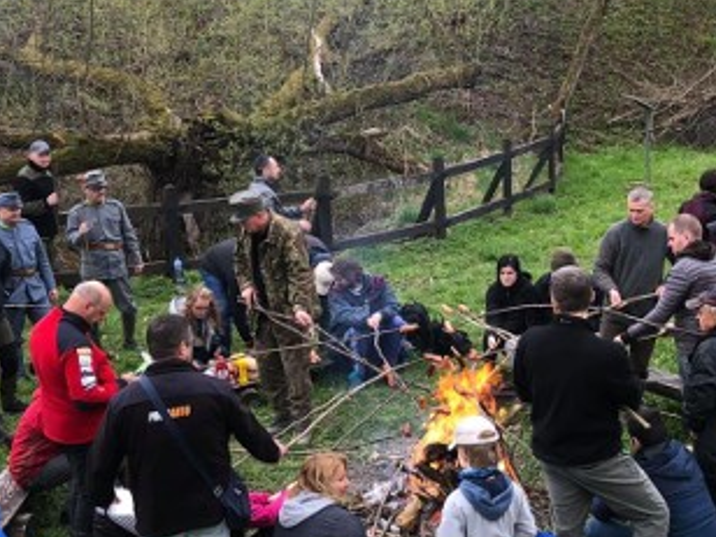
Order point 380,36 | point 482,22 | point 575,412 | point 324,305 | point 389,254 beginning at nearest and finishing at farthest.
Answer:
point 575,412 → point 324,305 → point 389,254 → point 380,36 → point 482,22

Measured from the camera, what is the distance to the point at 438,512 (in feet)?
21.0

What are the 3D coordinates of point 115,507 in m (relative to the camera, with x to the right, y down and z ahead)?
(-1.33, 1.33, 6.01)

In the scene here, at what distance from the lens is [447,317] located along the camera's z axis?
410 inches

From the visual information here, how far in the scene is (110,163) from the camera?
14447 millimetres

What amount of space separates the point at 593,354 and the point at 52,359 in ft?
10.1

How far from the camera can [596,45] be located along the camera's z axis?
75.7 feet

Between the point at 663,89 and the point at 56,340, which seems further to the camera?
the point at 663,89

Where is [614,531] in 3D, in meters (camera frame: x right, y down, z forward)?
(1.33, 1.37, 5.28)

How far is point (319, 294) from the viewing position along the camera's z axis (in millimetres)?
9146

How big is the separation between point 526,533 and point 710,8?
72.0 feet

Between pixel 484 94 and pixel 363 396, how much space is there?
1372cm

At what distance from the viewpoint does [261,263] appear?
8255 millimetres

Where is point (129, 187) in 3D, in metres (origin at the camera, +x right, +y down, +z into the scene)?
(-3.39, -1.22, 16.19)

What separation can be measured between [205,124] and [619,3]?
13.4m

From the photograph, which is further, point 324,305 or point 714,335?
point 324,305

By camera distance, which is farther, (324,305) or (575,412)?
(324,305)

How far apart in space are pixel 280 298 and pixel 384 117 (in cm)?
1133

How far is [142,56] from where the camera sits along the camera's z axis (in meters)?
15.3

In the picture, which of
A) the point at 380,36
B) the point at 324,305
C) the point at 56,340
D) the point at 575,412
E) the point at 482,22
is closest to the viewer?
the point at 575,412

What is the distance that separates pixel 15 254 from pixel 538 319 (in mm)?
4491

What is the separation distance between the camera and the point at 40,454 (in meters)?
6.75

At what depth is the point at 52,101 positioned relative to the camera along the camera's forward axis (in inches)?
622
